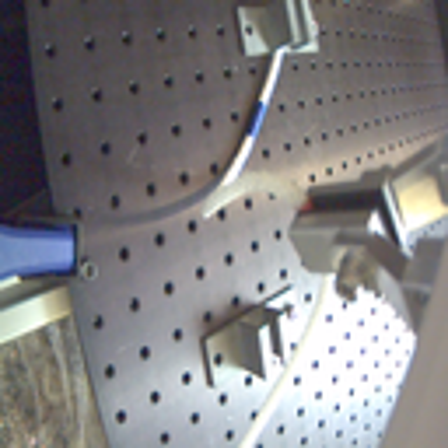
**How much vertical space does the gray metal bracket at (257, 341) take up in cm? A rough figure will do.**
3 cm

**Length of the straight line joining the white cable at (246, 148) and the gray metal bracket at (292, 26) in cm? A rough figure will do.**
8 cm

